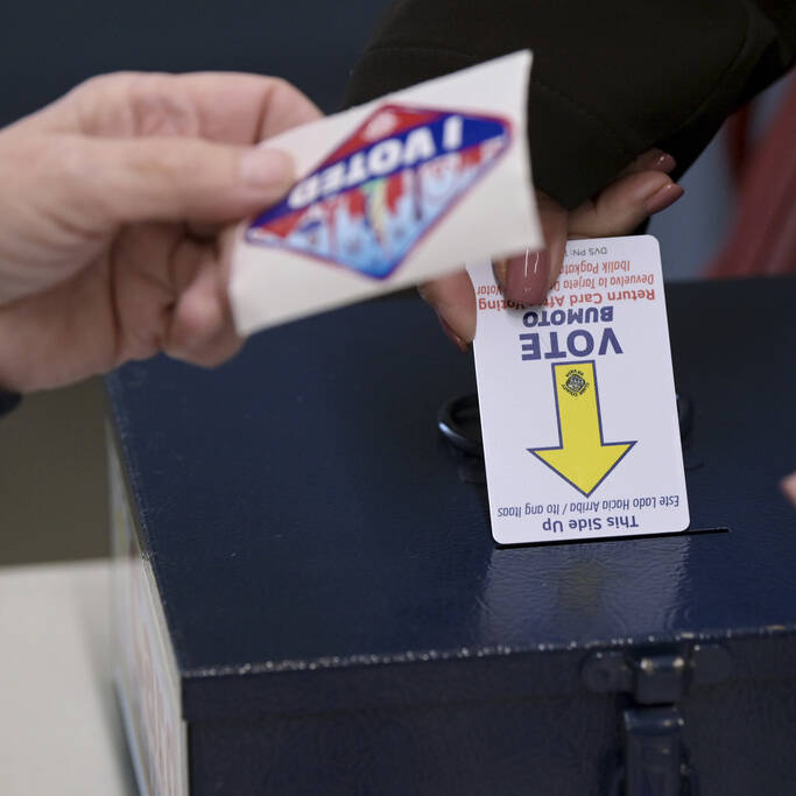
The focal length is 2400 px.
the red white and blue sticker at (384, 187) len (m): 0.07
the red white and blue sticker at (384, 187)/the box lid at (423, 583) farther from lens: box lid
